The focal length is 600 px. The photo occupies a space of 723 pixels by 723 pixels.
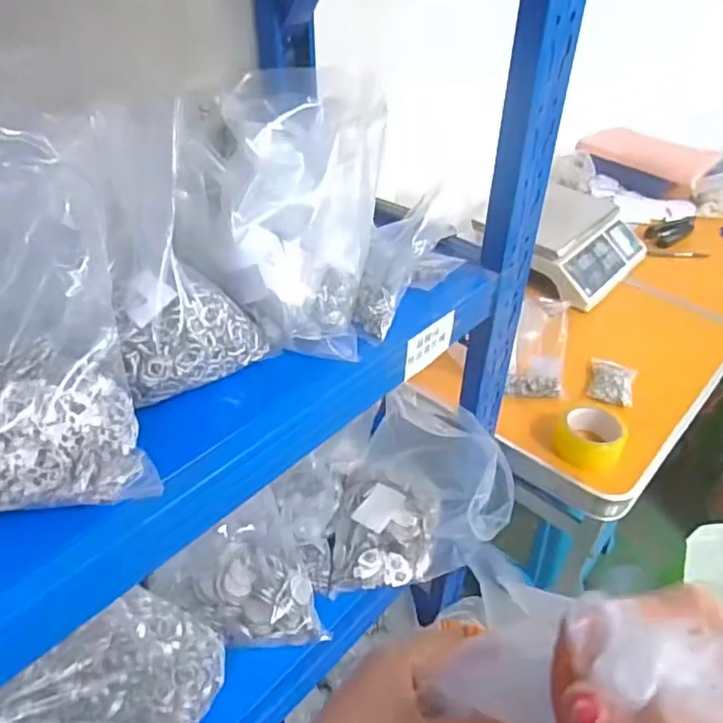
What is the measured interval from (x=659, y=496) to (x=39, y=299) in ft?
5.939

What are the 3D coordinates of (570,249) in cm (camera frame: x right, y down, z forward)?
(43.4, -23.3, 124.0)

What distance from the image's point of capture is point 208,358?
0.499 metres

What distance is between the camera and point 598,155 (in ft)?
5.370

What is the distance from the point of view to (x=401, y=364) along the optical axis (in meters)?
0.589

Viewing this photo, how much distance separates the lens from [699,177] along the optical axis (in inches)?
63.33

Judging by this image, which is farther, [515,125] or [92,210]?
[515,125]

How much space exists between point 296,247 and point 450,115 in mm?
639

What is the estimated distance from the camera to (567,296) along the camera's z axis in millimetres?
1243

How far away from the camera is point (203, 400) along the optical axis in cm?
51.7

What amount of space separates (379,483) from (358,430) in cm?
9.1

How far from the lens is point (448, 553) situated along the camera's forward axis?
2.871 ft

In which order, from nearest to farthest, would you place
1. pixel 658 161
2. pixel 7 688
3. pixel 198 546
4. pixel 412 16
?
pixel 7 688 < pixel 198 546 < pixel 412 16 < pixel 658 161

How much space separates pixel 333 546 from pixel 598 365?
22.96 inches

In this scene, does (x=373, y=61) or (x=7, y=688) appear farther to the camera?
(x=373, y=61)

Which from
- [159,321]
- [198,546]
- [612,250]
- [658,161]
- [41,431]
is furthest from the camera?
[658,161]

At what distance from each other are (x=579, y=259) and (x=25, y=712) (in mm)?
1199

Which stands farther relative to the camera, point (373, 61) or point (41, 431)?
point (373, 61)

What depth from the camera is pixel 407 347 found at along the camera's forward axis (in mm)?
586

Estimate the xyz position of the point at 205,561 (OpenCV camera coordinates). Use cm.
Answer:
(-21.2, 27.3, 81.1)

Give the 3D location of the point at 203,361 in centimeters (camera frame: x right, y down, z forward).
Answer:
(-13.1, 0.0, 49.5)

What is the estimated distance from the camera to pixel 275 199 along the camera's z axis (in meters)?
0.540

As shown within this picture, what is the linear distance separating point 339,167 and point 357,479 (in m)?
0.565
